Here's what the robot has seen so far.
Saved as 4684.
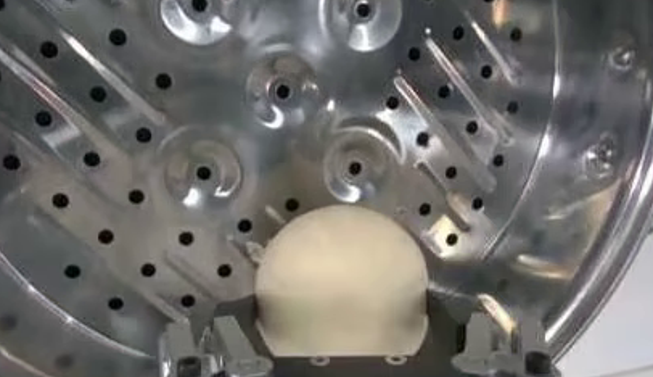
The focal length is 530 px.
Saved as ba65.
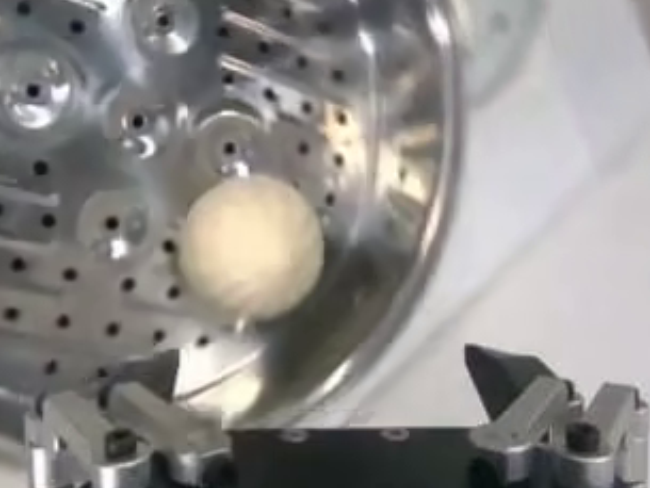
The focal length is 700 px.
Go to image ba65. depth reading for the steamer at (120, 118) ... 33.5 cm.
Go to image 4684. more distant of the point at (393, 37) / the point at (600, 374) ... The point at (600, 374).
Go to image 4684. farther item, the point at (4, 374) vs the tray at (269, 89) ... The tray at (269, 89).
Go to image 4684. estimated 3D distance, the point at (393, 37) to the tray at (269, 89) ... 6.2 cm.
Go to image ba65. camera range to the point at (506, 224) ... 67.0 cm.
